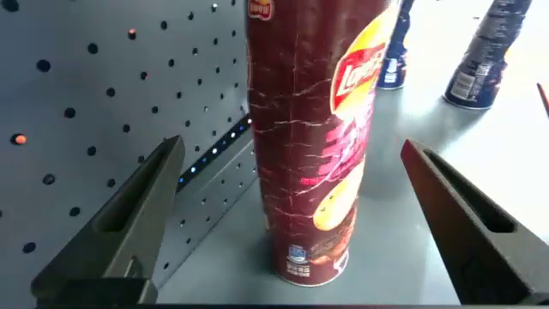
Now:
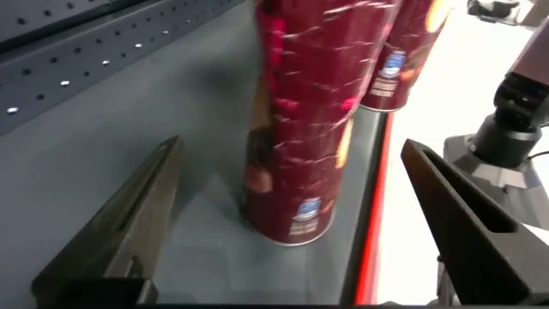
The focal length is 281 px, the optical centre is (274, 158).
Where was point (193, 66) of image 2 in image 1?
hidden
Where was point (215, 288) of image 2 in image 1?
out of view
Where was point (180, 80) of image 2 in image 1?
hidden
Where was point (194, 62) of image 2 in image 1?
hidden
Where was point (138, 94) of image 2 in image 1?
hidden
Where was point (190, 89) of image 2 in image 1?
hidden
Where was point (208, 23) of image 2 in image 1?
hidden
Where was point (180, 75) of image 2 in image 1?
hidden
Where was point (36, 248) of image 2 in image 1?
out of view
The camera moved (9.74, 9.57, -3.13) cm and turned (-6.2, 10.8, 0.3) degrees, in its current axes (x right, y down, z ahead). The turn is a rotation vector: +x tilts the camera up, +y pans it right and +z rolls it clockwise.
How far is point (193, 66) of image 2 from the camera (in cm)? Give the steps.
In image 1: hidden, so can't triangulate
Estimated depth ≈ 34.9 cm
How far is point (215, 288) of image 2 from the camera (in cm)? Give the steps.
In image 1: out of view, so can't triangulate
Estimated depth ≈ 17.4 cm
